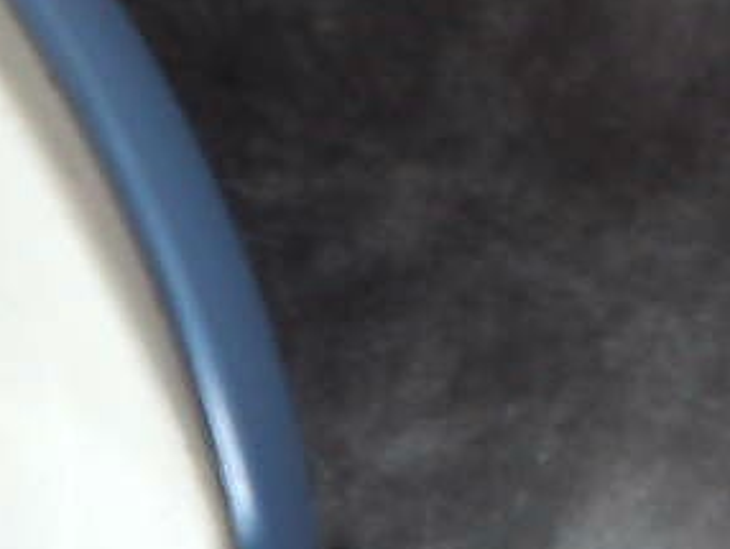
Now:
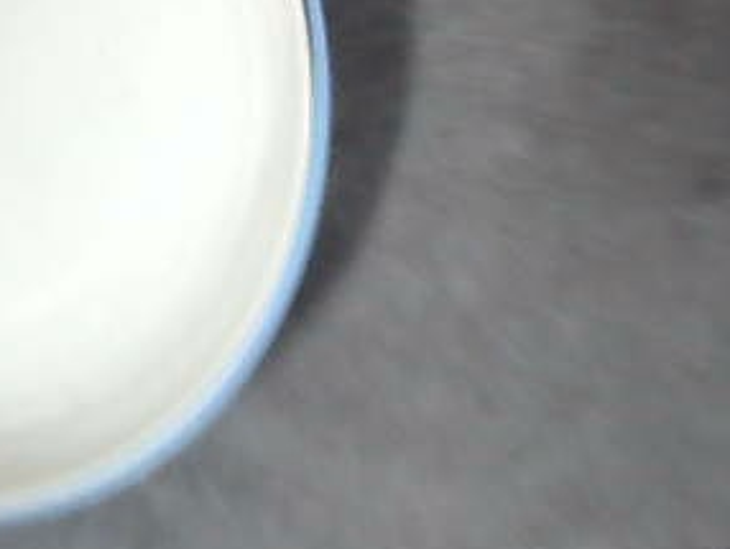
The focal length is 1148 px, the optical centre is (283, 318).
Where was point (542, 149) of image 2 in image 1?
out of view
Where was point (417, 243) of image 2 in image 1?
out of view
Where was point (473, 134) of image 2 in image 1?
out of view
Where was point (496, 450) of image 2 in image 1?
out of view
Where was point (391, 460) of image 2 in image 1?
out of view
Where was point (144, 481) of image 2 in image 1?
out of view
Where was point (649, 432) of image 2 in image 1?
out of view
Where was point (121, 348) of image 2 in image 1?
out of view
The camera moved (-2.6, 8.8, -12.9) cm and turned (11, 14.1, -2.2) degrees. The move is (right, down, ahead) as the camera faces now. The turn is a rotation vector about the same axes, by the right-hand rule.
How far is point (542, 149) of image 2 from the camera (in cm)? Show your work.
Match in image 1: out of view, so can't triangulate
Depth ≈ 24.5 cm
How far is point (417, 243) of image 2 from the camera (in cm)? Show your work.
Match in image 1: out of view, so can't triangulate
Depth ≈ 25.7 cm
